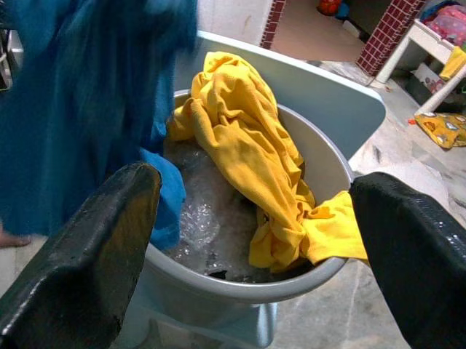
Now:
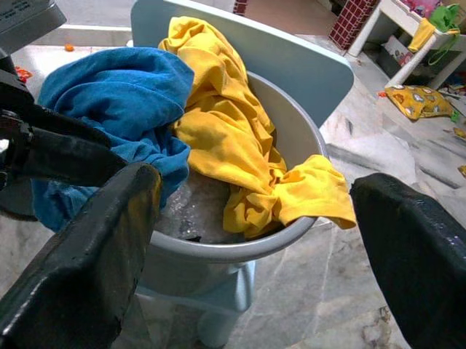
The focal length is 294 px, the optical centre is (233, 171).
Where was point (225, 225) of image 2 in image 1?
[251, 260]
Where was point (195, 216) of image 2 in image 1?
[222, 249]
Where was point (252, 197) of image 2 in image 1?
[278, 232]
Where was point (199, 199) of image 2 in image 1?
[227, 232]
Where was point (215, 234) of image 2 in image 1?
[241, 268]
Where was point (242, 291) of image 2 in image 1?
[263, 324]
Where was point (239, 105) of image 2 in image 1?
[269, 138]
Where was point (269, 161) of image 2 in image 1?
[297, 193]
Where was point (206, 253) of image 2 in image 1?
[234, 292]
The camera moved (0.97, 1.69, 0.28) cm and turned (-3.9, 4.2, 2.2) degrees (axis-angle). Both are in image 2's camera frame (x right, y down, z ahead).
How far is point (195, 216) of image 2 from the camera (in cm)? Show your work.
In image 1: (222, 249)
Lens distortion: small
Corrected for the turn = (222, 249) rotated by (3.9, -4.2, -2.2) degrees = (203, 229)
Shift in y = 229 - 216 = 13 px
Pixels from centre = 229 - 171 = 58 px
Depth = (focal length * move down - pixels from centre * move ahead) / shift = (294 * 1.69 - 58 * 0.28) / 13 = (496.86 - 16.24) / 13 = 480.62 / 13 = 37.0 cm
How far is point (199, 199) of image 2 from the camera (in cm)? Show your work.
In image 1: (227, 232)
Lens distortion: small
Corrected for the turn = (227, 232) rotated by (3.9, -4.2, -2.2) degrees = (208, 212)
Shift in y = 212 - 199 = 13 px
Pixels from centre = 212 - 171 = 41 px
Depth = (focal length * move down - pixels from centre * move ahead) / shift = (294 * 1.69 - 41 * 0.28) / 13 = (496.86 - 11.48) / 13 = 485.38 / 13 = 37.3 cm
